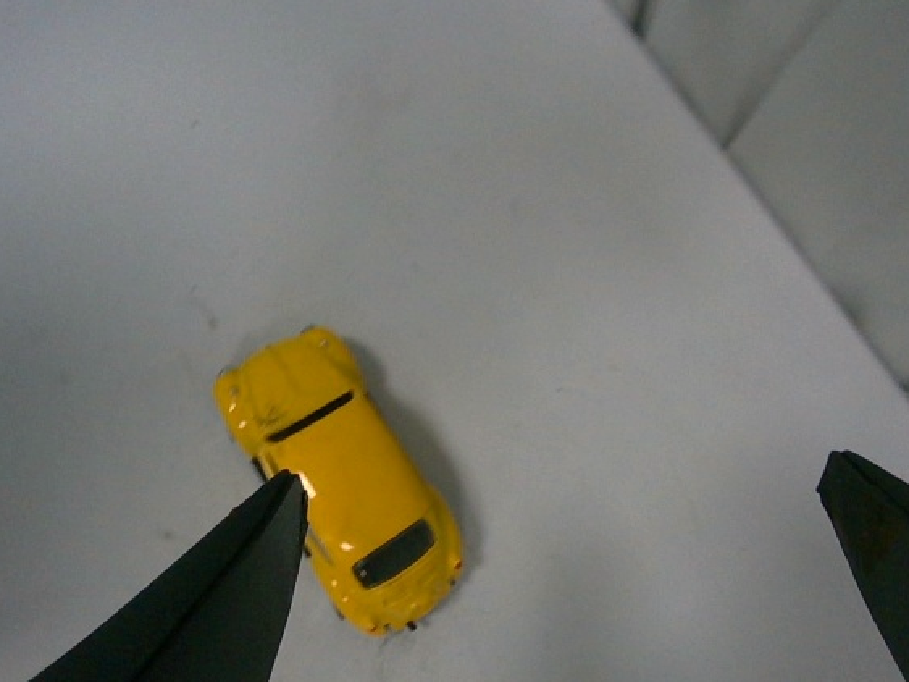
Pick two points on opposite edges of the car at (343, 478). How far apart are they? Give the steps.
Physical size ≈ 11.2 cm
Opposite edges: (266, 348), (425, 615)
Apparent size = √((425 − 266)² + (615 − 348)²) = 311 px
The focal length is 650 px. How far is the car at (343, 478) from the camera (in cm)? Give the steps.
Depth = focal length × physical size ÷ apparent size = 650 × 11.2 ÷ 311 = 23.4 cm
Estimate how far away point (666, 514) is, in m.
0.268
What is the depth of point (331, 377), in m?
0.240
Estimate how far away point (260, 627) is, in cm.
8.4
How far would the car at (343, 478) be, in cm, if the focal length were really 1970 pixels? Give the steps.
Depth = focal length × physical size ÷ apparent size = 1970 × 11.2 ÷ 311 = 70.9 cm
